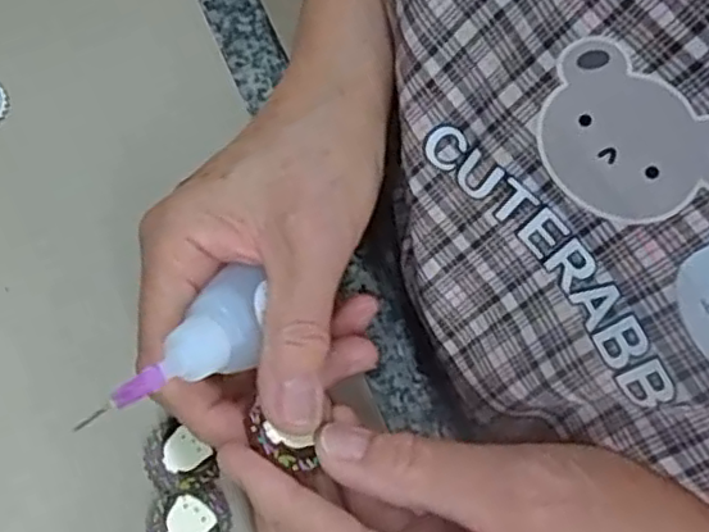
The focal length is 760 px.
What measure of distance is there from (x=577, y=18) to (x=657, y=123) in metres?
0.034

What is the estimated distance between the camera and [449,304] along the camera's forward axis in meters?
0.248

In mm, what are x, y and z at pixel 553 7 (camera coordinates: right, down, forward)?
(51, -69, 208)

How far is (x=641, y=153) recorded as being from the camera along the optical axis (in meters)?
0.210

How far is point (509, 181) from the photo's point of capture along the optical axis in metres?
0.229

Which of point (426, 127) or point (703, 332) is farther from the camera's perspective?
point (426, 127)

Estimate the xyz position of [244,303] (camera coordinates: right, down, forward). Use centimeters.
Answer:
(-3.4, 1.1, 22.8)

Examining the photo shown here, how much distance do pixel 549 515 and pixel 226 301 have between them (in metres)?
0.105

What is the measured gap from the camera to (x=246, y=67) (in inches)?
13.68

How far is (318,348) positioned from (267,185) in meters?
0.052

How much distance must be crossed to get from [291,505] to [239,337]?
0.049m

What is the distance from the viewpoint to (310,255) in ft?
0.740

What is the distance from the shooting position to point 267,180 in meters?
0.231

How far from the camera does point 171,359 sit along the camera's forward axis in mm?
207

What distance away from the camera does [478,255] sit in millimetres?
240

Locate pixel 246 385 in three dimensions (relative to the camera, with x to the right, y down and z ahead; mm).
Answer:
(-35, 37, 235)

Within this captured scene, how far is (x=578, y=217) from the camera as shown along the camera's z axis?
223mm

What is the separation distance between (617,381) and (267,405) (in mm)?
94
